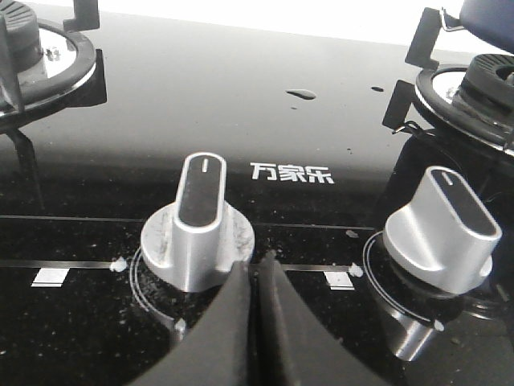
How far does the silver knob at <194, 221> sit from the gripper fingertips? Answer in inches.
about 1.1 in

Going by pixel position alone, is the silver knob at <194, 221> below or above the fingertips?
above

